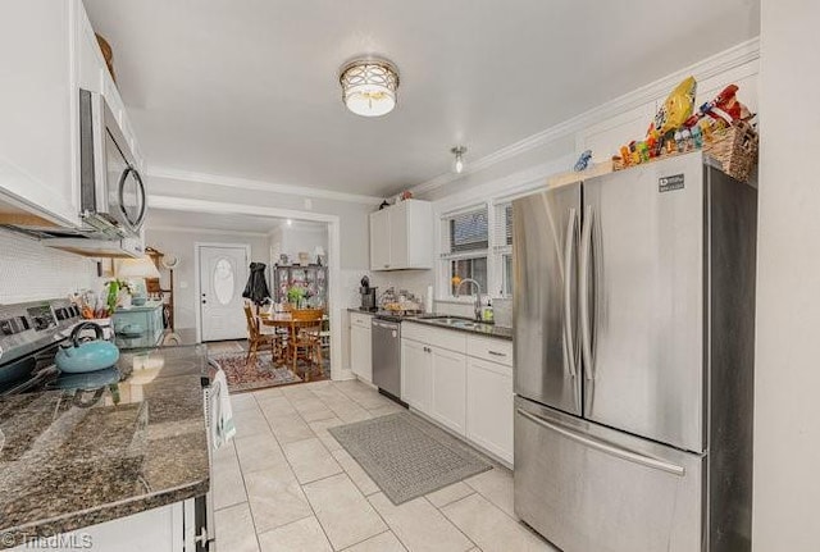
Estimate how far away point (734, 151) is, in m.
1.42
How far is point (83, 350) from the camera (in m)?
1.39
